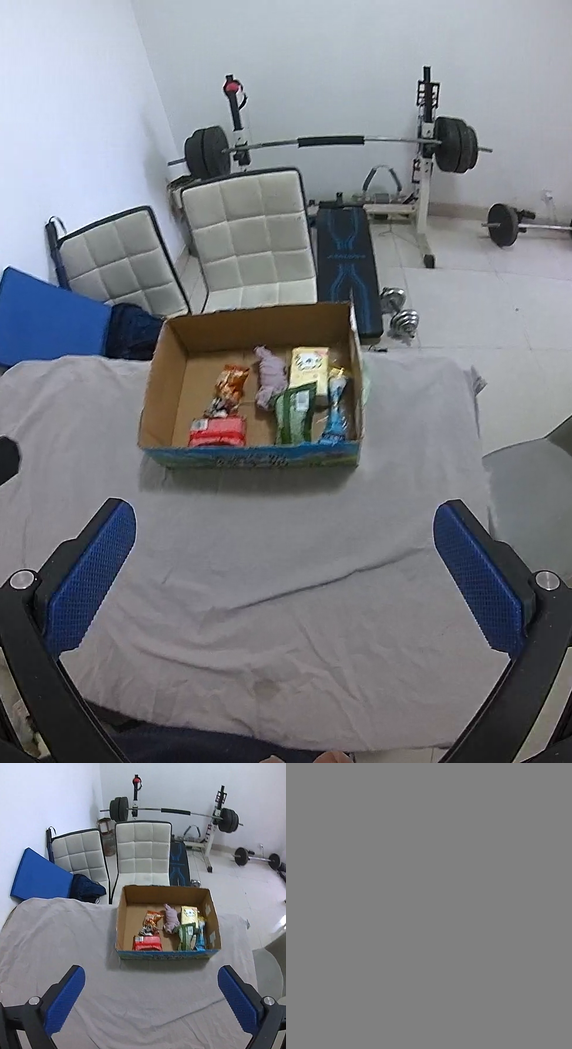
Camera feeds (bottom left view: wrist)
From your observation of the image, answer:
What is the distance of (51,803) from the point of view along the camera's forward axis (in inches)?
31.50

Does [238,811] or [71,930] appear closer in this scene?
[71,930]

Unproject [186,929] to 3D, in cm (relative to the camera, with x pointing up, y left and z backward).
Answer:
(-7.5, -14.2, -50.9)

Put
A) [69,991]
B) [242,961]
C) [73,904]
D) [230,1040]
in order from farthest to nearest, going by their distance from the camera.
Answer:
[73,904] > [242,961] > [230,1040] > [69,991]

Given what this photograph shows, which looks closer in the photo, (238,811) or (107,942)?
(107,942)

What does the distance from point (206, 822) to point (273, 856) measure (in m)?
1.289

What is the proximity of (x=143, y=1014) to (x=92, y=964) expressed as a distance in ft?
0.763

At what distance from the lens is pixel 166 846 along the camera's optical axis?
104.4 cm

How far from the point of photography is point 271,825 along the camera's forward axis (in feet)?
5.164

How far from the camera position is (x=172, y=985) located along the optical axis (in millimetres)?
455

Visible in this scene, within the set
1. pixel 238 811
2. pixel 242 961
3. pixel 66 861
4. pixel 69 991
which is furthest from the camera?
pixel 238 811

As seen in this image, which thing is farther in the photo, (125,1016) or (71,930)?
(71,930)

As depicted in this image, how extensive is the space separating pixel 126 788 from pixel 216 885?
5.155ft

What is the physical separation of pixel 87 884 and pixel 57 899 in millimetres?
397

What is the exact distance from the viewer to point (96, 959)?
507mm

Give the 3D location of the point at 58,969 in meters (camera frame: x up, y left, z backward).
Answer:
(-0.216, 0.299, -0.477)

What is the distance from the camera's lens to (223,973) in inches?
3.64

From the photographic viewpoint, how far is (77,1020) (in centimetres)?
37.6

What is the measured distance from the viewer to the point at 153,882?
1.143 m

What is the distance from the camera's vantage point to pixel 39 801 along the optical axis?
67.8 centimetres

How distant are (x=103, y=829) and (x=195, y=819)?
3.737 feet

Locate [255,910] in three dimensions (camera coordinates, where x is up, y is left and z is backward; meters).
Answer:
(-0.026, -1.237, -1.470)

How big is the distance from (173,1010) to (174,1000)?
1.38 inches
